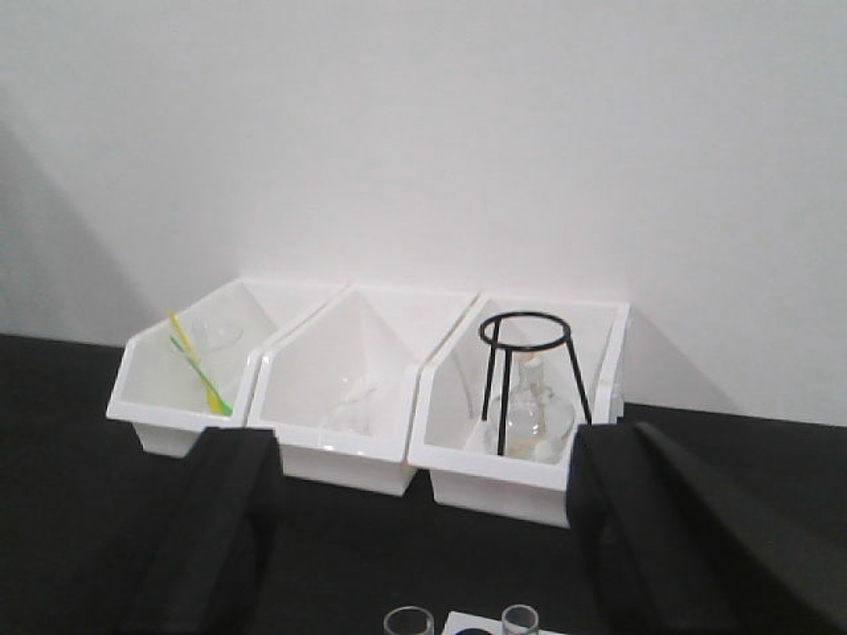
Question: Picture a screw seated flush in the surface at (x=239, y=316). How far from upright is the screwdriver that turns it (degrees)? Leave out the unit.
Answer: 75

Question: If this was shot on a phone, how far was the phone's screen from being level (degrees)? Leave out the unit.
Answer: 68

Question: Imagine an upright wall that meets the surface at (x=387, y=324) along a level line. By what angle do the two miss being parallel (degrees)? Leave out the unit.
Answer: 6

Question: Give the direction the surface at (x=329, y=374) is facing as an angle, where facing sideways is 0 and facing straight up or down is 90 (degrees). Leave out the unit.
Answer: 3

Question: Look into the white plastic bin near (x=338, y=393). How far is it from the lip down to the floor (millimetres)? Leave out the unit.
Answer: 106

